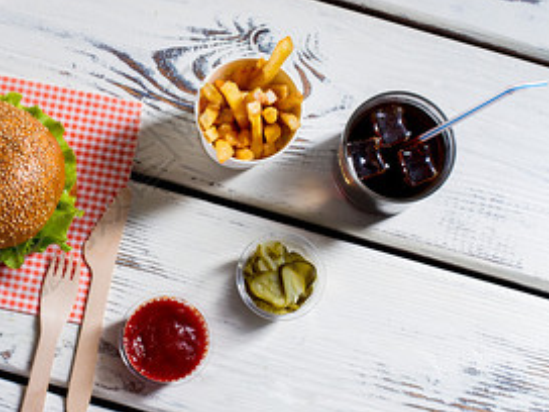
<question>i wonder if the small glass bowl of ketchup at pixel [164, 340] is wider than 0.1m</question>
<answer>Nope</answer>
<question>How far should the jaws open to grab the paper cup of fries at pixel [249, 110] (meters)?</question>
<answer>0.071</answer>
